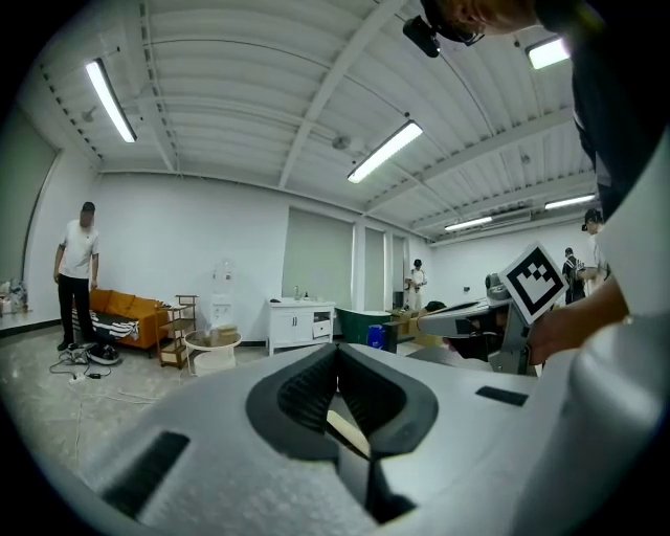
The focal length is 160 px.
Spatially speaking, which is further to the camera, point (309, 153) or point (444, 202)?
point (444, 202)

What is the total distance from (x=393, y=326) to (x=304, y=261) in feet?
8.94

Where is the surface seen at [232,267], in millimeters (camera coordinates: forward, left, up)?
(2052, 1487, -14)

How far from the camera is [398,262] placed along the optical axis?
14.587 feet

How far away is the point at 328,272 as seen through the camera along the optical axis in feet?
10.95

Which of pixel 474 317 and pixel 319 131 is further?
pixel 319 131

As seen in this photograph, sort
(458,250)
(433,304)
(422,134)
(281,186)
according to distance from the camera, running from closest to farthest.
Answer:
(422,134) < (281,186) < (433,304) < (458,250)

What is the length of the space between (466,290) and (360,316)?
4.11 meters

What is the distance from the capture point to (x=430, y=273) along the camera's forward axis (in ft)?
16.95

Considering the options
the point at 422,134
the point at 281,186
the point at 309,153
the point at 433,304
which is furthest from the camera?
the point at 433,304

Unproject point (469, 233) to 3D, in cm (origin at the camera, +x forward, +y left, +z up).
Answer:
(416.6, -432.4, 105.6)

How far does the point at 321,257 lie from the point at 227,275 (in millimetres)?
1838

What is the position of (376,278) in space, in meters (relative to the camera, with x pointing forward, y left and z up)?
(3.992, -1.046, -0.322)

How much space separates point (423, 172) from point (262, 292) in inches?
137.70

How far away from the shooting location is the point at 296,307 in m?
2.31

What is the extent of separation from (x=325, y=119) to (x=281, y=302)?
8.320 feet

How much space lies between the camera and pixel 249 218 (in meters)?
2.59

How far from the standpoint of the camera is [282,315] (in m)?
2.19

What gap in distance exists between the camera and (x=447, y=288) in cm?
479.8

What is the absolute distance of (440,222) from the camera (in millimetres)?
3731

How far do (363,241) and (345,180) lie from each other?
1.53 metres

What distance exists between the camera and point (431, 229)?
4.65 metres

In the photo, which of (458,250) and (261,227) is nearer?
(261,227)
